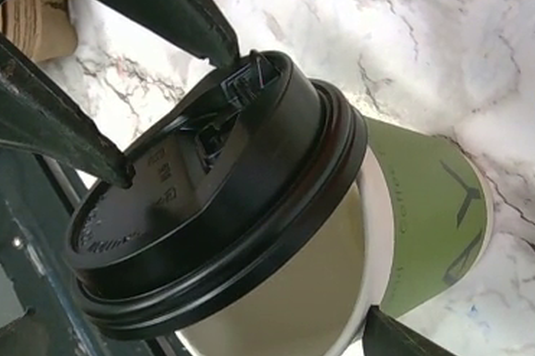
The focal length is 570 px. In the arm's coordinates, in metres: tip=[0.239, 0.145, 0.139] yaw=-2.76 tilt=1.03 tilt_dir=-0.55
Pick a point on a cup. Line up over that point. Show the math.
Cup: at (424, 216)
Going straight down, the gripper lands at: (241, 320)
Error right in the picture ≈ 0.030 m
Error up in the picture ≈ 0.028 m
Picture right, in the arm's axes = (cos(yaw), sin(yaw)) = (cos(-2.76), sin(-2.76)) = (-0.928, -0.372)
Picture up, in the arm's axes = (-sin(yaw), cos(yaw)) = (0.372, -0.928)
Move = error right * picture right + error up * picture up = 0.030 * (-0.928, -0.372) + 0.028 * (0.372, -0.928) = (-0.017, -0.037) m
New position = tip + move = (0.239, 0.145) + (-0.017, -0.037) = (0.222, 0.108) m
Distance to move = sqrt((-0.017)^2 + (-0.037)^2) = 0.041 m
Lined up before moving (within 0.02 m)? 0.041 >= 0.02, so no
